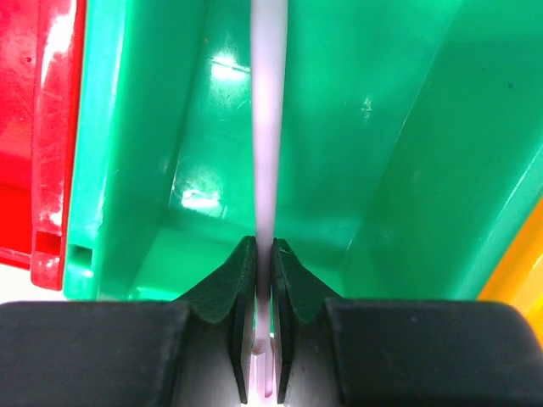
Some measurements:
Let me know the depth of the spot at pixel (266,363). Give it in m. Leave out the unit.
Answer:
0.144
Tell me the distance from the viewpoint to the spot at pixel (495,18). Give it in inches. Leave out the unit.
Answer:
4.4
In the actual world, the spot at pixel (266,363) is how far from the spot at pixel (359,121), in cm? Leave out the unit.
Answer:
11.6
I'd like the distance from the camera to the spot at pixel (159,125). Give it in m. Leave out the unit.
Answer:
0.114
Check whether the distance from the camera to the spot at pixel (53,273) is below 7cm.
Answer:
no
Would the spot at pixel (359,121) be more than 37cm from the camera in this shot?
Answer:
no
